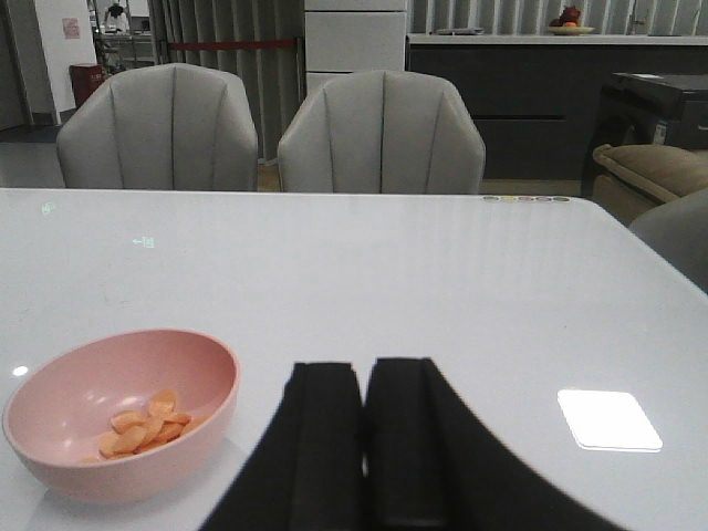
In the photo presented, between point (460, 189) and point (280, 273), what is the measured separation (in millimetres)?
706

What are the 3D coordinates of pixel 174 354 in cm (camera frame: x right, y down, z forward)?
(-13.0, 7.5, 40.3)

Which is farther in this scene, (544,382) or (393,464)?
(544,382)

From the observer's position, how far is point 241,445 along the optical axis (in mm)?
374

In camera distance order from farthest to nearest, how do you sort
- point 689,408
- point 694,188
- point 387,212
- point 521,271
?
point 694,188
point 387,212
point 521,271
point 689,408

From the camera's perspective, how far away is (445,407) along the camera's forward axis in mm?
96

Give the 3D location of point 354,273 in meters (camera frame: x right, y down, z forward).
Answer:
(0.005, 0.024, 0.632)

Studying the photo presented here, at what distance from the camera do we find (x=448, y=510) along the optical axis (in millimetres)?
78

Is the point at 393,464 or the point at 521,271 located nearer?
the point at 393,464

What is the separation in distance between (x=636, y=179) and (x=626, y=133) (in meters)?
0.50

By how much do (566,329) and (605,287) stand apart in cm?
11.7

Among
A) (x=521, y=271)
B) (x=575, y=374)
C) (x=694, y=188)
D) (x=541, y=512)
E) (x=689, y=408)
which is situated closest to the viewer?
(x=541, y=512)

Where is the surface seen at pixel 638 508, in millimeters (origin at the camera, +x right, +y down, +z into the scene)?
(173, 153, 329)

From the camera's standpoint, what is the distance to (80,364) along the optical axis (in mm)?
377

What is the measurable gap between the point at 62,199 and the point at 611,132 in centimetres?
177.5

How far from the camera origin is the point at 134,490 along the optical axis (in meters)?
0.30

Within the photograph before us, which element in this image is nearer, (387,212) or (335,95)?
(387,212)

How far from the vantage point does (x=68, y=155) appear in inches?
50.97

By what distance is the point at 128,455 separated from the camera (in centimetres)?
35.2

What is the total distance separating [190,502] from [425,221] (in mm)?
546

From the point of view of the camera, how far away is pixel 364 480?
0.295 ft

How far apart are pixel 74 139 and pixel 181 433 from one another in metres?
1.14

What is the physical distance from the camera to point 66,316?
0.54 metres
